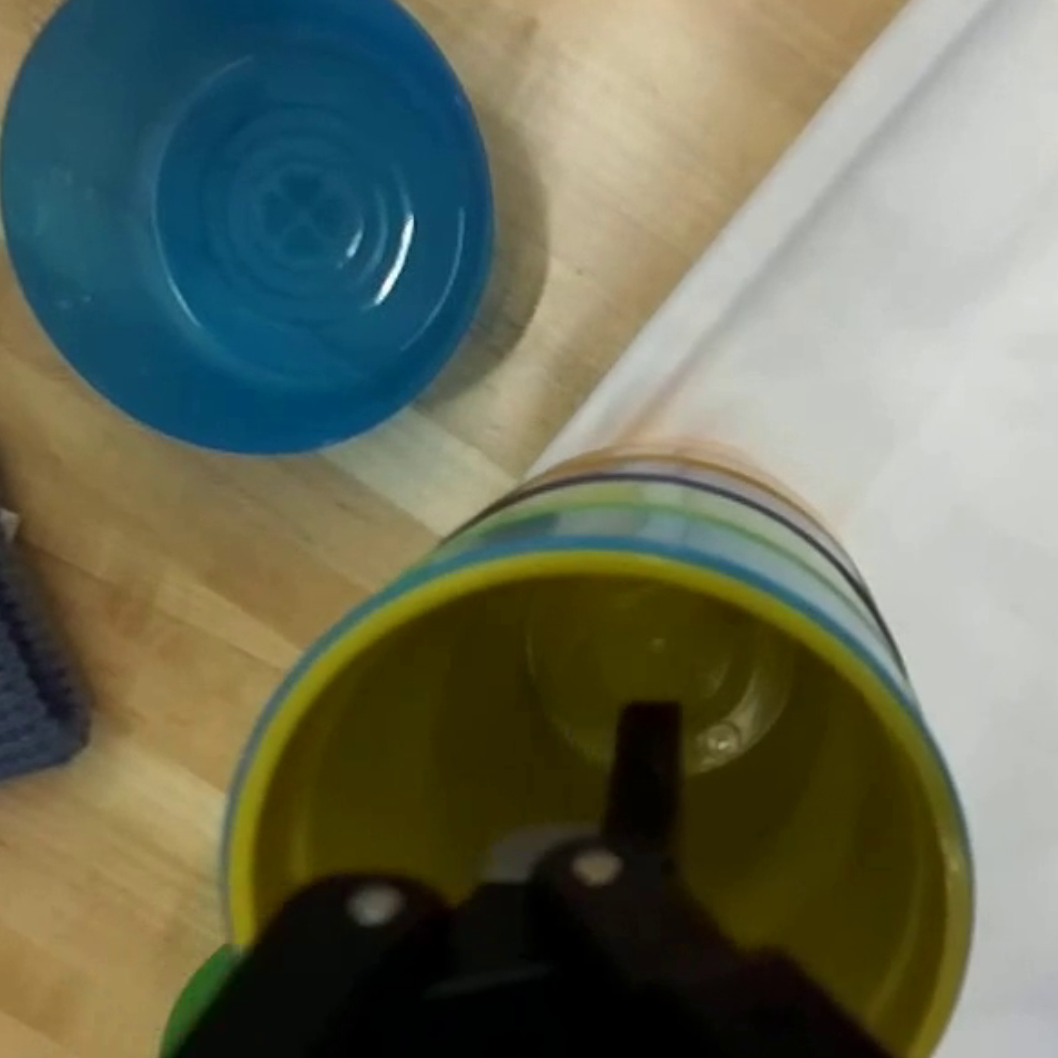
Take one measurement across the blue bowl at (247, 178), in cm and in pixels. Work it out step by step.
True size: about 12.2 cm
Edge pixels: (2, 219), (492, 219)
Apparent size = 492 - 2 = 490 px
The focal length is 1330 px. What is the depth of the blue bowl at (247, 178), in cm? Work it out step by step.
Depth = focal length * true size / apparent size = 1330 * 12.2 / 490 = 33.1 cm
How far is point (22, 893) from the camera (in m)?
0.426
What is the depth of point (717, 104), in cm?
35.4
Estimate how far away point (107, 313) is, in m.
0.358
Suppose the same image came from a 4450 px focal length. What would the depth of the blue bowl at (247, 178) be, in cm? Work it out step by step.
Depth = focal length * true size / apparent size = 4450 * 12.2 / 490 = 110.8 cm
